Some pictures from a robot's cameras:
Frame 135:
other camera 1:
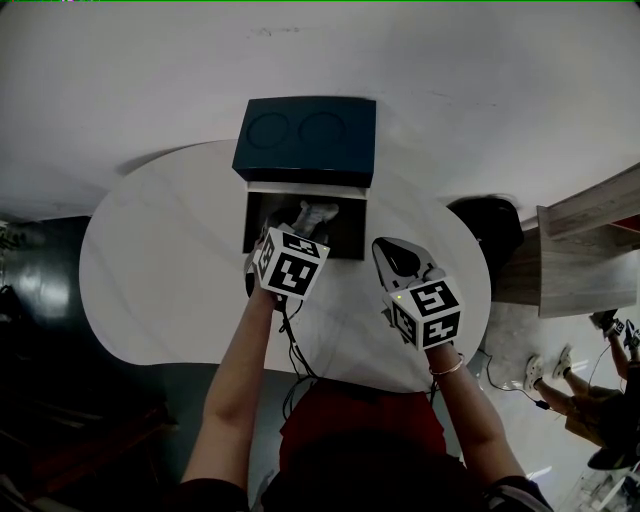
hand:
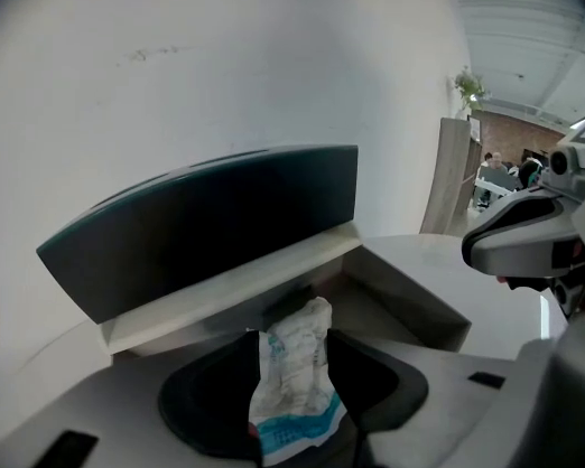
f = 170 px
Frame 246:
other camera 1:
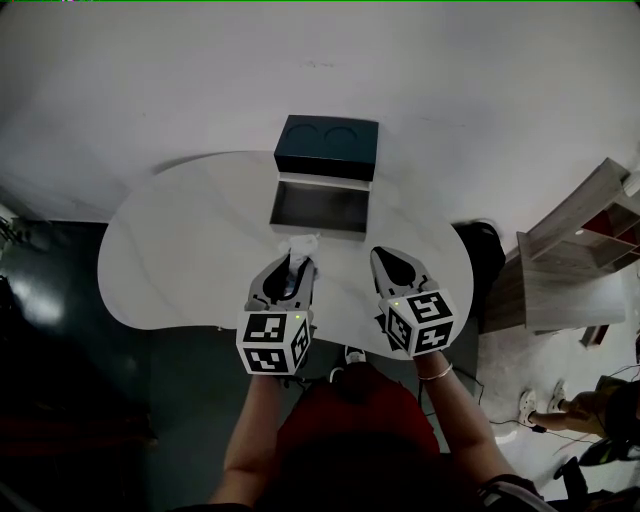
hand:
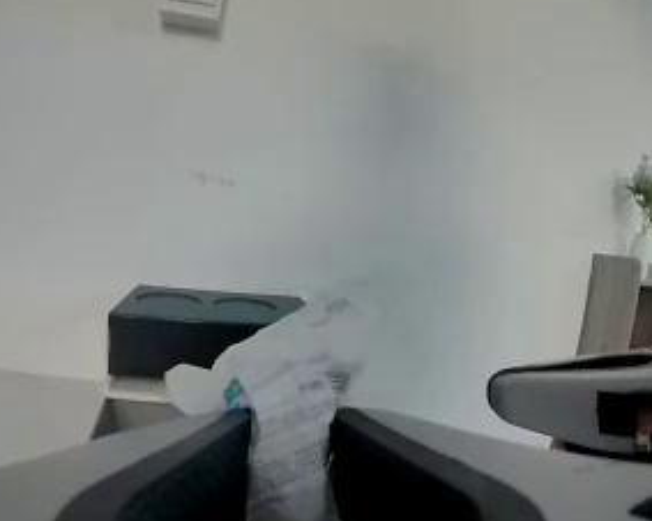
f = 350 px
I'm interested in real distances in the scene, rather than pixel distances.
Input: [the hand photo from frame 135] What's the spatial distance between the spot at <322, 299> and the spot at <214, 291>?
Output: ~92 millimetres
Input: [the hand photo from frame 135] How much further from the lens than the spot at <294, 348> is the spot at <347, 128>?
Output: ~197 millimetres
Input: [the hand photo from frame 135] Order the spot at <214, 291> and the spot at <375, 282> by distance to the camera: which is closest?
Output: the spot at <214, 291>
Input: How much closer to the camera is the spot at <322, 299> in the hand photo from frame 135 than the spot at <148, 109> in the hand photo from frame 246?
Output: 277 millimetres
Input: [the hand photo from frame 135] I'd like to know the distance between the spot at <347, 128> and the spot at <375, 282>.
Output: ~299 millimetres
